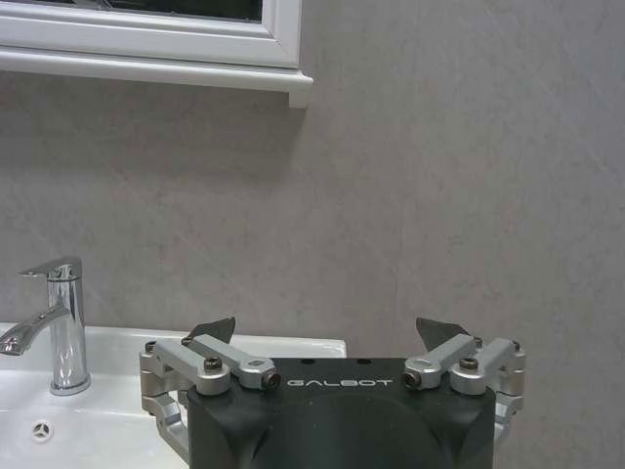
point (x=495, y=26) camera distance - 0.591 m
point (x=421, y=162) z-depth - 0.610 m
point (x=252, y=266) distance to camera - 0.615 m
